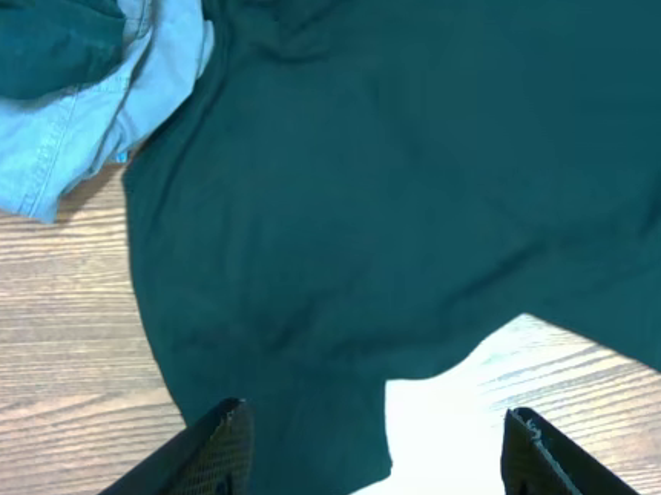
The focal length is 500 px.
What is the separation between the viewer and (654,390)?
447 mm

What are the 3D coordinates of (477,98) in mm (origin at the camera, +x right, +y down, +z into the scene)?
(143, -144, 471)

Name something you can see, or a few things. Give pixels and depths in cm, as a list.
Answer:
- grey garment (71,126): 38.7 cm

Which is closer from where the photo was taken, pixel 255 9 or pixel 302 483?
pixel 302 483

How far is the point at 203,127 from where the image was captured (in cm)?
47.1

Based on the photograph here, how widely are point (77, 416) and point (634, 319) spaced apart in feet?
1.69

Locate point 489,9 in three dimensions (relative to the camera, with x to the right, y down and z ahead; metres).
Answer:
(0.158, -0.235, 0.478)

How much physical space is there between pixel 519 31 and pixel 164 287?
0.42 m

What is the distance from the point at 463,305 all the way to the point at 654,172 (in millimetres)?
237

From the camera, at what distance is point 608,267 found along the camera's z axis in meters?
0.46

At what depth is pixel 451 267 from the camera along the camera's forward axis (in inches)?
17.99

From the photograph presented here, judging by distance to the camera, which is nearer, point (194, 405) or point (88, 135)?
point (88, 135)

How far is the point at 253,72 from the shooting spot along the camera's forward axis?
47.5cm

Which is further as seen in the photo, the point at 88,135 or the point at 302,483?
the point at 302,483

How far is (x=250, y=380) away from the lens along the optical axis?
449mm

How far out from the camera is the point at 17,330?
0.46m

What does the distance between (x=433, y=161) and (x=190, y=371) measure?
291mm

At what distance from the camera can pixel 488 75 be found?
1.551 feet
